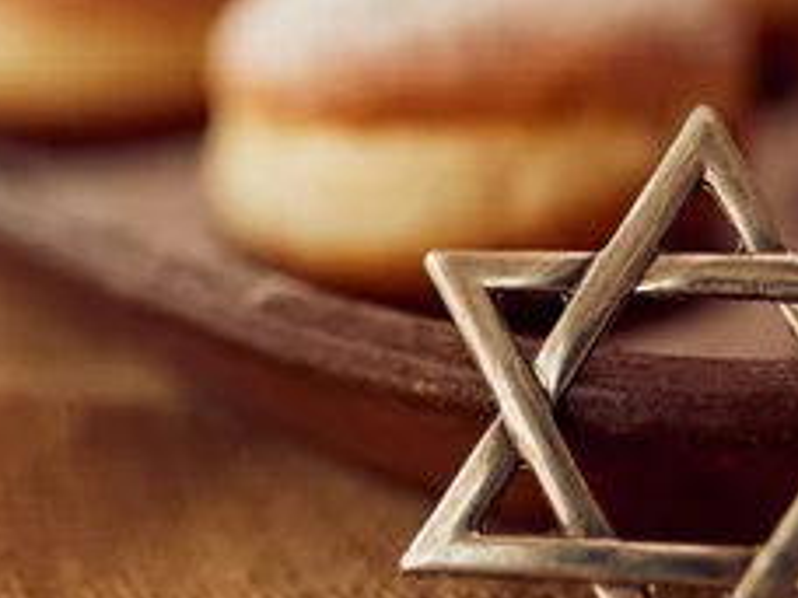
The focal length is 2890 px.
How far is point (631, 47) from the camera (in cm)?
40.4
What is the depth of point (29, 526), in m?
0.375
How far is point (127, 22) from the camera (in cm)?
47.9
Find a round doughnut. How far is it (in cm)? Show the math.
Location: (456, 85)
Edges: (204, 162), (729, 1)
Size in pixels = sqrt((729 - 204)**2 + (162 - 1)**2) = 549 px
True size ~ 7.7 cm
Distance = focal length * true size / size in pixels = 2890 * 7.7 / 549 = 40.5 cm
